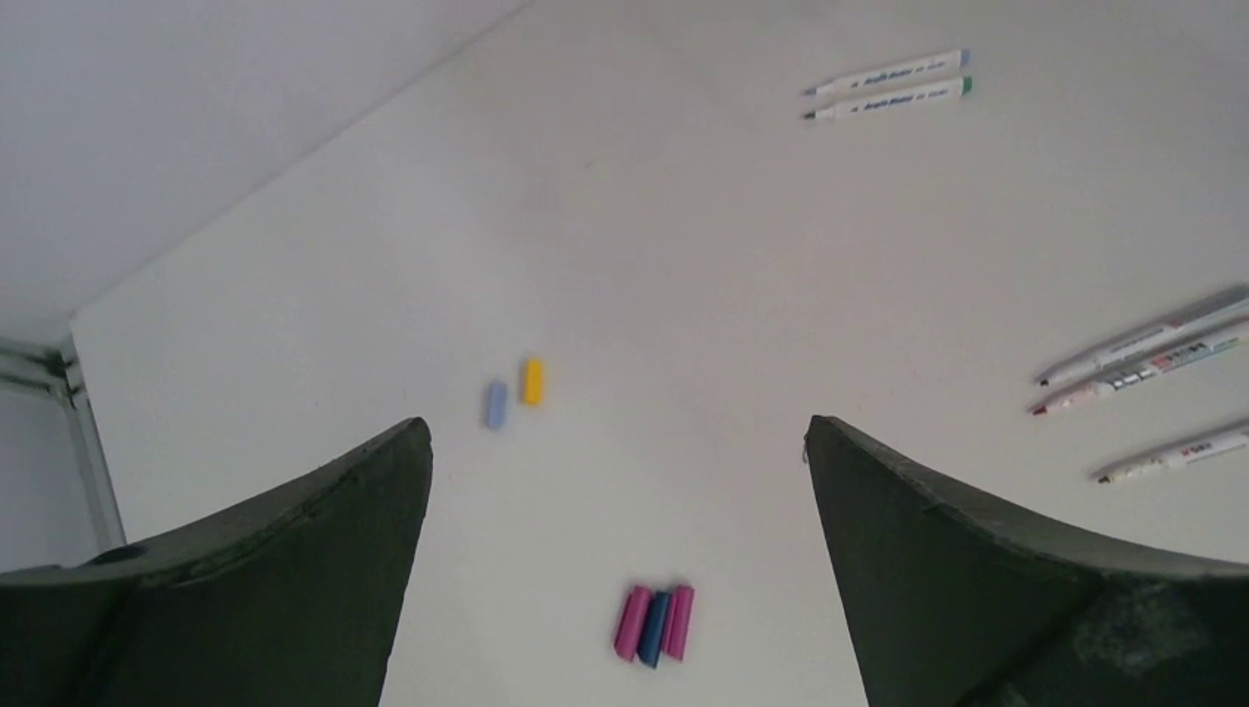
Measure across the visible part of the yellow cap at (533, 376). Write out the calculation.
Real span ≈ 3.4 cm
Endpoints: (533, 357), (533, 405)
Apparent span = 405 - 357 = 48 px
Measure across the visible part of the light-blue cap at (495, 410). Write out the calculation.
Real span ≈ 3.3 cm
Endpoints: (494, 429), (498, 382)
Apparent span = √((498 - 494)² + (429 - 382)²) = 47 px
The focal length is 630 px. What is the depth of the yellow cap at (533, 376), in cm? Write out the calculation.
Depth = focal length × real span / apparent span = 630 × 3.4 / 48 = 44.6 cm
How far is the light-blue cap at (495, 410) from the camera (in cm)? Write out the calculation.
Depth = focal length × real span / apparent span = 630 × 3.3 / 47 = 44.2 cm
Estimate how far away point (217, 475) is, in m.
0.47
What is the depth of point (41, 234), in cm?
48.1
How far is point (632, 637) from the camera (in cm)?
36.8
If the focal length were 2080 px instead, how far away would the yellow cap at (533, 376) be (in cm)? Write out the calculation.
Depth = focal length × real span / apparent span = 2080 × 3.4 / 48 = 147.3 cm
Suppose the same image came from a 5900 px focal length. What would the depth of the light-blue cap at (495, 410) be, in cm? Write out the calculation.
Depth = focal length × real span / apparent span = 5900 × 3.3 / 47 = 414.3 cm
